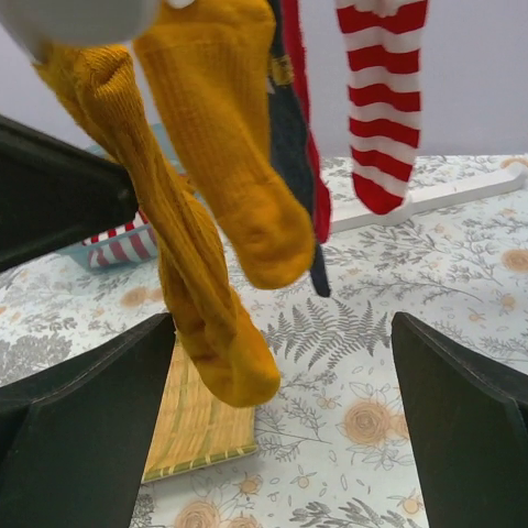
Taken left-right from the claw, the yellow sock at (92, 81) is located 1.7 in to the left.
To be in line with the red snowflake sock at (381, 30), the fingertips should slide 2.5 in to the right.
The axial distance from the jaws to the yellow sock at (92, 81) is 0.7 in.
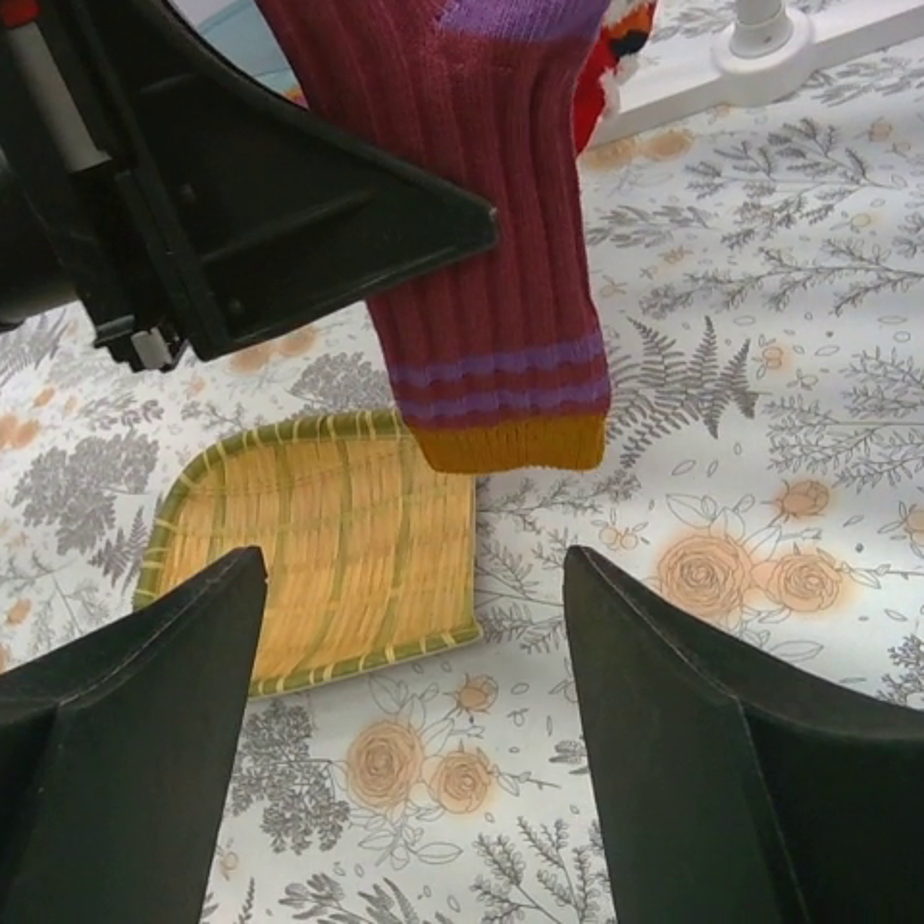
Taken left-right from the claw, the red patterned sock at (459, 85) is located 0.4 in to the right.
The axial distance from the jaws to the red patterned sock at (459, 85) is 4.6 in.
